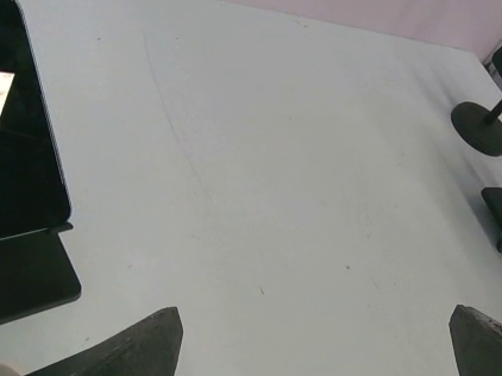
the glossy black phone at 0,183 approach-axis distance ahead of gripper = 13.7 centimeters
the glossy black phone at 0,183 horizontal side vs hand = Left
